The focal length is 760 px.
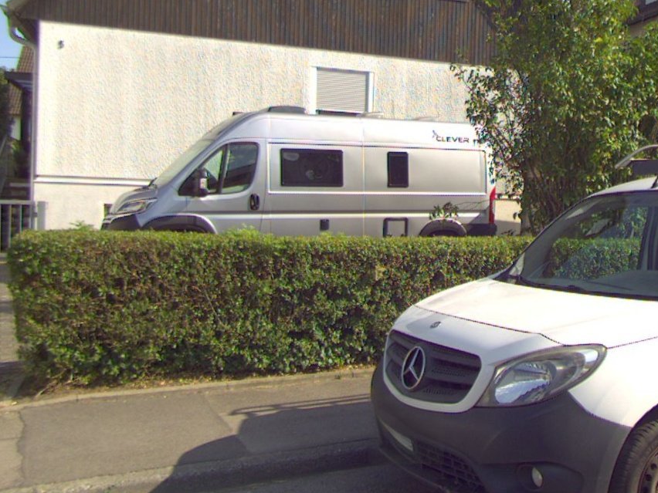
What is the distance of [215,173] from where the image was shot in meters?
10.8

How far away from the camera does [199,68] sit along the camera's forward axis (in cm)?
1385

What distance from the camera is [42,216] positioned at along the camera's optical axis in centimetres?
1351

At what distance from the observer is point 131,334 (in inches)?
223

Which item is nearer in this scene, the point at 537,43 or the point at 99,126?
the point at 537,43

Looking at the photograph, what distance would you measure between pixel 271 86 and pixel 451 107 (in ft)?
11.7

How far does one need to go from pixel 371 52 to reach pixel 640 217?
1013 centimetres

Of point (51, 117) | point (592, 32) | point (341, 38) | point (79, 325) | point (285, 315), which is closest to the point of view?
point (79, 325)

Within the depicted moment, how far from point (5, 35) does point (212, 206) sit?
5.48 metres

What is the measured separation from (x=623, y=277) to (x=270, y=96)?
10975 millimetres

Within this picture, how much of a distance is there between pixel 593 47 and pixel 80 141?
9.01 m

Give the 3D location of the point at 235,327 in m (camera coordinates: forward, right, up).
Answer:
(5.82, -0.66, -0.57)

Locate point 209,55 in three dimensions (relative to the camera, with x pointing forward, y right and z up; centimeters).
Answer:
(1389, -209, 328)

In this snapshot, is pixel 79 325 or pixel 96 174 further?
pixel 96 174

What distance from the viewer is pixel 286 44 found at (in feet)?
46.4

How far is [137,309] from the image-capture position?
5579 mm

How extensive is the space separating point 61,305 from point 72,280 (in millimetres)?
178

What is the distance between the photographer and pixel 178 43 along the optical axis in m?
13.8

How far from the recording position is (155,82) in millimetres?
13728

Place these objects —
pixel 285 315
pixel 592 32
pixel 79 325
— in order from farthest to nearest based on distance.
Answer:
pixel 592 32 > pixel 285 315 > pixel 79 325

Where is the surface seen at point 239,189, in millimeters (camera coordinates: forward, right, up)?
(10882, -1205, 773)

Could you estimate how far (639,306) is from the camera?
130 inches

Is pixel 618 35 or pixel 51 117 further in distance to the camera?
pixel 51 117
